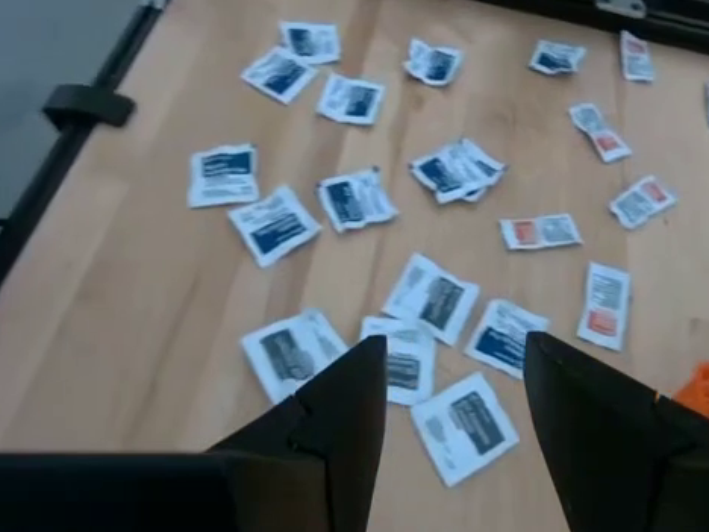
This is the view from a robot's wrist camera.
What's the distance from my viewpoint to the surface at (567,463) in centimeters?
Answer:
~8.1 cm.
I want to know how far the surface at (277,15) is from the camera. I need it in centimeters.
Answer:
~45.7 cm.
Distance of the surface at (353,449) from camera < 5 cm?
Answer:
Nope.
